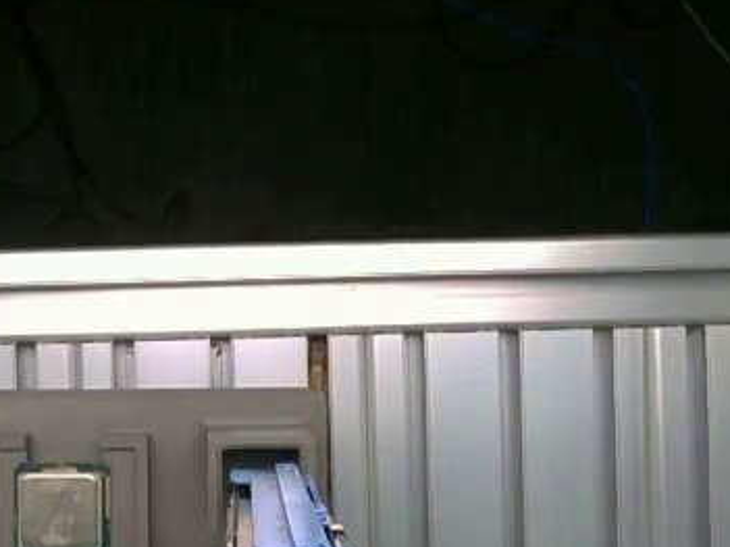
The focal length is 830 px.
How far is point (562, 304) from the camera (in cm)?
34.3
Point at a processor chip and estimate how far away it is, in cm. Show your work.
Position in the image: (61, 500)
Endpoints: (17, 511), (105, 511)
Size in pixels = 105 - 17 = 88 px
Actual size ≈ 3.4 cm
Depth = focal length * actual size / size in pixels = 830 * 3.4 / 88 = 32.1 cm
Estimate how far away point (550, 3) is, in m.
1.188
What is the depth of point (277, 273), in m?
0.340
